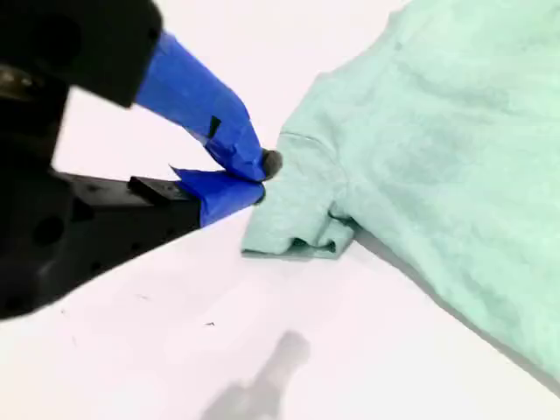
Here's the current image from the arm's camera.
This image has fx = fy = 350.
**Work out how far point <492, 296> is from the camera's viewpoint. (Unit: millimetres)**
116 mm

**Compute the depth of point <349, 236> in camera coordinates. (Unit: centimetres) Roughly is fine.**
15 cm

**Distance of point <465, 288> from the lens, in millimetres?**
121 mm

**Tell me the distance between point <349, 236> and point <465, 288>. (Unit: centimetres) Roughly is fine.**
5 cm

